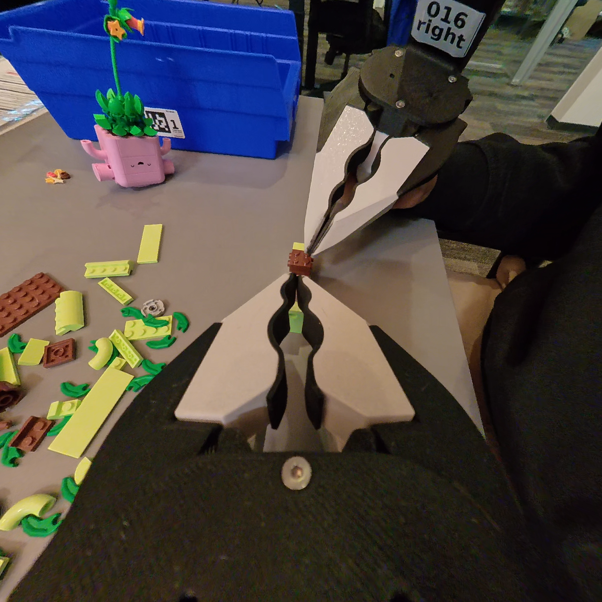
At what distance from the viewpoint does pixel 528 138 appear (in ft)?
6.660

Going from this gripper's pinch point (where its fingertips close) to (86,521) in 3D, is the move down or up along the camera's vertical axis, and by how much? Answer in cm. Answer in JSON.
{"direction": "down", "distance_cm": 5.5}

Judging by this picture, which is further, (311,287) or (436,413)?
(311,287)

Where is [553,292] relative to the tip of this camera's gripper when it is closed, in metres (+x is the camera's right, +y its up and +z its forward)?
(0.171, -0.009, 0.019)

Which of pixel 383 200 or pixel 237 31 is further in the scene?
pixel 237 31

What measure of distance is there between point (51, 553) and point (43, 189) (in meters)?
0.358

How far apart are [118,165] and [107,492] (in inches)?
11.54

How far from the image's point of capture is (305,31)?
2.699 m

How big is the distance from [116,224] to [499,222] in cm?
40.0

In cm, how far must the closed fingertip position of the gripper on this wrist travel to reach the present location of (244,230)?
12.9

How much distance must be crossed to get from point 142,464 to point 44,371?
17.5 cm

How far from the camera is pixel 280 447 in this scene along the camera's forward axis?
152 mm

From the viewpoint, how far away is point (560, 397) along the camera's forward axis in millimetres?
138

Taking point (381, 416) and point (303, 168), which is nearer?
point (381, 416)

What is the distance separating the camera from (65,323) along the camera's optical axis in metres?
0.177

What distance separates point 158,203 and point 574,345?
35.7cm

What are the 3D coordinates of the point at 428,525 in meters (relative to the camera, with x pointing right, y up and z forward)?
(0.022, -0.039, 0.044)

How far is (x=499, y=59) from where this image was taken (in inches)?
126.13

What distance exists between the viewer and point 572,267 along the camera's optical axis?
168 mm

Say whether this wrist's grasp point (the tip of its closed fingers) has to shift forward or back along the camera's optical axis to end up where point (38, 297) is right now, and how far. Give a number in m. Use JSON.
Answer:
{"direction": "forward", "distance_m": 0.040}

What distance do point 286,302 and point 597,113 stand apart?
3412mm

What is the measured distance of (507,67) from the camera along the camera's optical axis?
307.0 cm

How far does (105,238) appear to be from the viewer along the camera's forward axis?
0.772 feet

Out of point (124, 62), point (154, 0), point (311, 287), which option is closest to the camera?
point (311, 287)

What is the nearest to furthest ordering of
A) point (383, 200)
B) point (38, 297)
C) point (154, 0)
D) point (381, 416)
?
1. point (381, 416)
2. point (383, 200)
3. point (38, 297)
4. point (154, 0)

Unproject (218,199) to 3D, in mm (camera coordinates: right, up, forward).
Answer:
(-91, 112, 278)

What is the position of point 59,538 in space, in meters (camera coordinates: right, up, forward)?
(-0.043, -0.042, 0.045)
